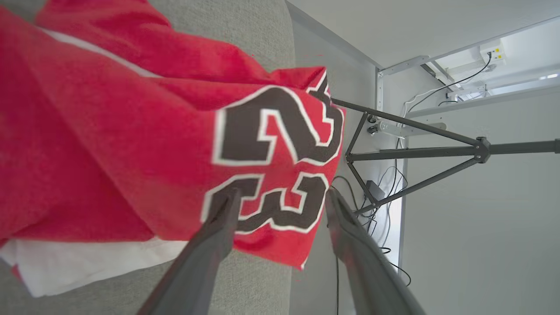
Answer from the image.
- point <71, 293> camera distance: 12.6 cm
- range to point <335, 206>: 9.6 cm
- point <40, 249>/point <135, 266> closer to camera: point <40, 249>
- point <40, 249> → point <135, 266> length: 5.5 cm
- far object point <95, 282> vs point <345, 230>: point <95, 282>
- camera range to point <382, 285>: 6.5 cm
